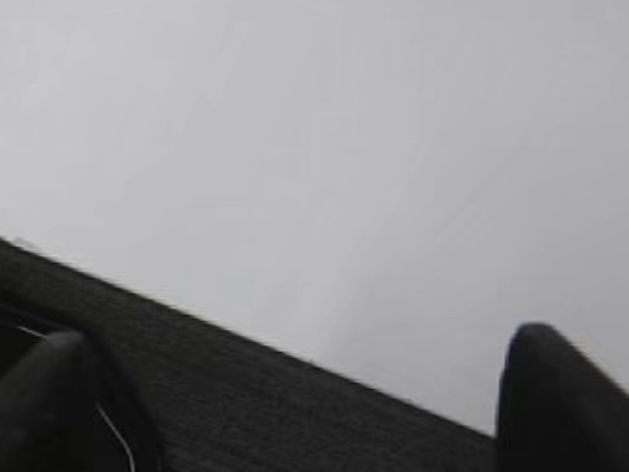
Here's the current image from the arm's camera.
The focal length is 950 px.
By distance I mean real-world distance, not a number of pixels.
<question>How far is the spot at [387, 10] located from the spot at [501, 113]? Roughly is fine.</question>
<answer>approx 0.05 m</answer>
<question>Depth to the spot at [179, 67], please. Roughly is fine.</question>
<answer>Around 0.28 m.</answer>
<question>Quick sanity check: the spot at [70, 249] more than 0.5 m out from the camera? Answer yes or no.</question>
<answer>No</answer>
<question>Need depth of the spot at [160, 356] from the camera. Roughly is fine.</question>
<answer>Close to 1.00 m.</answer>
<question>Give me the depth of the spot at [501, 113]. Roughly is fine.</question>
<answer>It's about 0.29 m away.</answer>
<question>How far does the spot at [387, 10] lie from the point of view of this shot? Roughly is fine.</question>
<answer>The camera is 0.29 m from the spot at [387, 10].</answer>
<question>Guess how far the spot at [55, 150] is from the lens. Roughly is fine.</question>
<answer>It's about 0.28 m away.</answer>
<question>From where this photo was taken, how far away is the spot at [505, 329]? Roughly is fine.</question>
<answer>Looks like 0.29 m.</answer>
